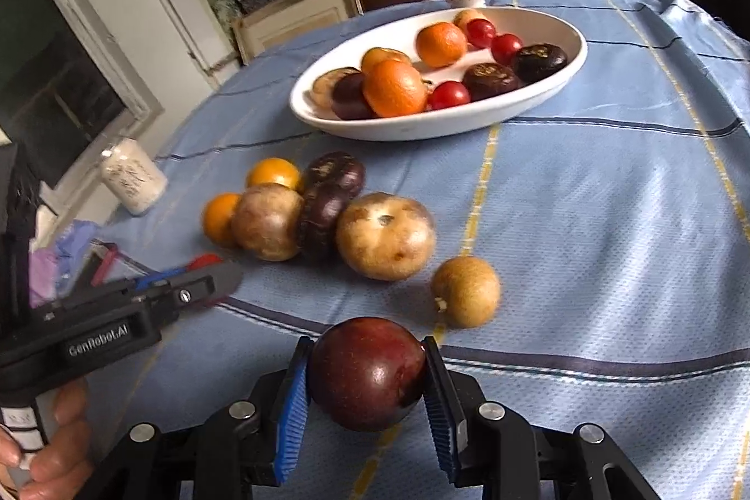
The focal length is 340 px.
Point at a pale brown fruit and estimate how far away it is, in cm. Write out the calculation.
Location: (466, 288)
Edges: (466, 256), (466, 327)
Apparent span = 327 − 256 = 71 px
True span ≈ 2.7 cm
Distance = focal length × true span / apparent span = 340 × 2.7 / 71 = 12.9 cm
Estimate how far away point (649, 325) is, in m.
0.099
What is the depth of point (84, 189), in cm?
91.5
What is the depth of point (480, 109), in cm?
16.2
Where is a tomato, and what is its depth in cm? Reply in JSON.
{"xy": [450, 93], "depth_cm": 19.1}
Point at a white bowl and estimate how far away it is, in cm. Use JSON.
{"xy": [537, 28], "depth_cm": 23.5}
